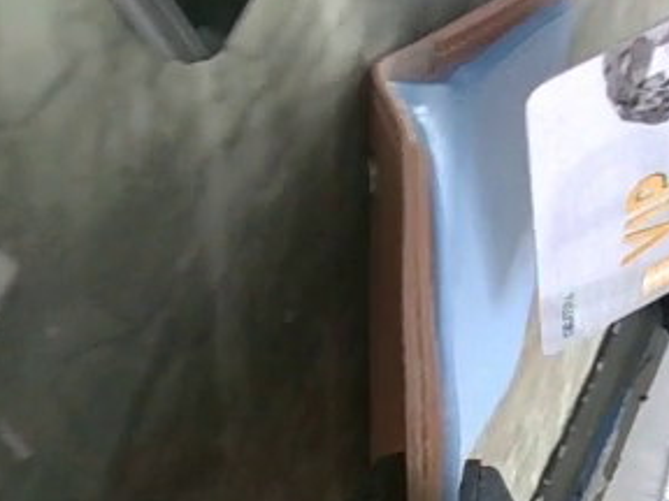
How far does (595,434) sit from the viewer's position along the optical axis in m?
0.411

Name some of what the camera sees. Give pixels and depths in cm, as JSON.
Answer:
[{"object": "silver-grey card", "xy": [630, 177], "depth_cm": 16.1}]

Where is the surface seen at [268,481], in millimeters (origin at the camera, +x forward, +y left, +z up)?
(165, 10, -38)

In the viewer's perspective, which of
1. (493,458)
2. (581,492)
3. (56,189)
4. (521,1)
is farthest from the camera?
(581,492)

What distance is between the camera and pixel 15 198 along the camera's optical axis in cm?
10.3

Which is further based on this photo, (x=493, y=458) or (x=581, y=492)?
(x=581, y=492)

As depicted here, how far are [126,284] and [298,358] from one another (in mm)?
47

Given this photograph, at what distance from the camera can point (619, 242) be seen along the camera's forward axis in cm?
17.4

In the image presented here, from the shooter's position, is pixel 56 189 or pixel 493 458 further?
pixel 493 458

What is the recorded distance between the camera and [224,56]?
4.98 inches

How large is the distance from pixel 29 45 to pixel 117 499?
2.29 inches

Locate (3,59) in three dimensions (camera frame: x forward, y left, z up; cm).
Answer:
(9.8, 2.9, 1.7)

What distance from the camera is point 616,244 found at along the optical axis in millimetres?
175

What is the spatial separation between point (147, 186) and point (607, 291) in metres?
0.100

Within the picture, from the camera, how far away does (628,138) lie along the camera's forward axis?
0.501 ft

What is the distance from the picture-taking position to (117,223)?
117 millimetres

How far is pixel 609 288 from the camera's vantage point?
18.5cm

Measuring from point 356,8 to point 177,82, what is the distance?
4.0 centimetres
